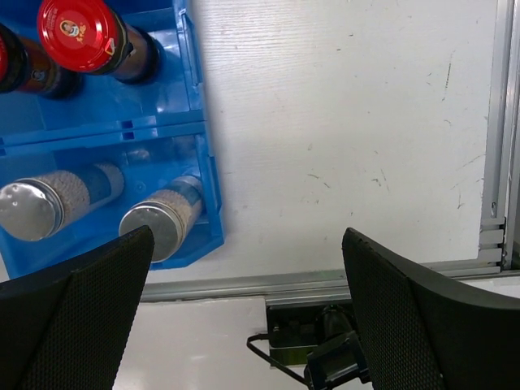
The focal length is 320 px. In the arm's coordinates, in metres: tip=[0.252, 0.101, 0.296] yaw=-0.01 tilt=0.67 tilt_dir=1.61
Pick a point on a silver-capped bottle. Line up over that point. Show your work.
Silver-capped bottle: at (172, 209)
Going straight down, the gripper lands at: (263, 165)
Gap right in the image ≈ -0.082 m
Gap up in the image ≈ -0.027 m
Image right, in the arm's axes = (cos(yaw), sin(yaw)) = (cos(-0.01), sin(-0.01)) = (1.000, -0.010)
Image up, in the arm's axes = (-sin(yaw), cos(yaw)) = (0.010, 1.000)
Move = gap right * image right + gap up * image up = -0.082 * (1.000, -0.010) + (-0.027) * (0.010, 1.000) = (-0.082, -0.026) m
Goal = tip + move = (0.252, 0.101) + (-0.082, -0.026) = (0.170, 0.075) m
Distance to move = sqrt((-0.082)^2 + (-0.026)^2) = 0.086 m
Lined up already (within 0.02 m)? 0.086 >= 0.02, so no
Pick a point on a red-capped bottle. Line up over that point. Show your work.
Red-capped bottle: at (85, 36)
Going straight down, the gripper lands at: (263, 165)
Gap right in the image ≈ -0.146 m
Gap up in the image ≈ 0.124 m
Image right, in the arm's axes = (cos(yaw), sin(yaw)) = (cos(-0.01), sin(-0.01)) = (1.000, -0.010)
Image up, in the arm's axes = (-sin(yaw), cos(yaw)) = (0.010, 1.000)
Move = gap right * image right + gap up * image up = -0.146 * (1.000, -0.010) + 0.124 * (0.010, 1.000) = (-0.145, 0.125) m
Goal = tip + move = (0.252, 0.101) + (-0.145, 0.125) = (0.107, 0.226) m
Distance to move = sqrt((-0.145)^2 + 0.125^2) = 0.191 m
Lined up already (within 0.02 m)? 0.191 >= 0.02, so no
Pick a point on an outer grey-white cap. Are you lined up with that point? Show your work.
Outer grey-white cap: at (31, 214)
Going straight down, the gripper lands at: (263, 165)
Gap right in the image ≈ -0.209 m
Gap up in the image ≈ -0.030 m
Image right, in the arm's axes = (cos(yaw), sin(yaw)) = (cos(-0.01), sin(-0.01)) = (1.000, -0.010)
Image up, in the arm's axes = (-sin(yaw), cos(yaw)) = (0.010, 1.000)
Move = gap right * image right + gap up * image up = -0.209 * (1.000, -0.010) + (-0.030) * (0.010, 1.000) = (-0.209, -0.028) m
Goal = tip + move = (0.252, 0.101) + (-0.209, -0.028) = (0.043, 0.073) m
Distance to move = sqrt((-0.209)^2 + (-0.028)^2) = 0.211 m
Lined up (within 0.02 m)? 0.211 >= 0.02, so no
